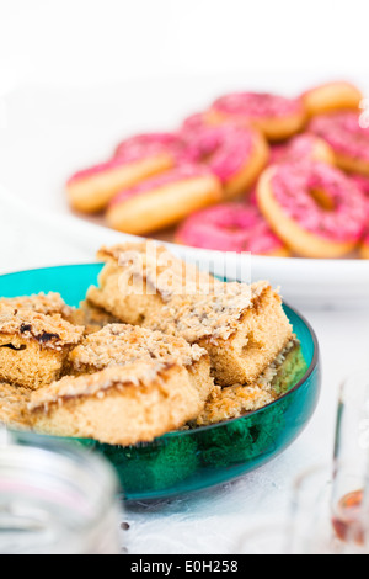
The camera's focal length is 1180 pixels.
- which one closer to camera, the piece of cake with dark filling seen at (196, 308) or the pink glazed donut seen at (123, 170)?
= piece of cake with dark filling
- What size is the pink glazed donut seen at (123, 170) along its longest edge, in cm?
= 8.1
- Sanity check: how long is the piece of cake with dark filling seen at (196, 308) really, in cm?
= 8.4
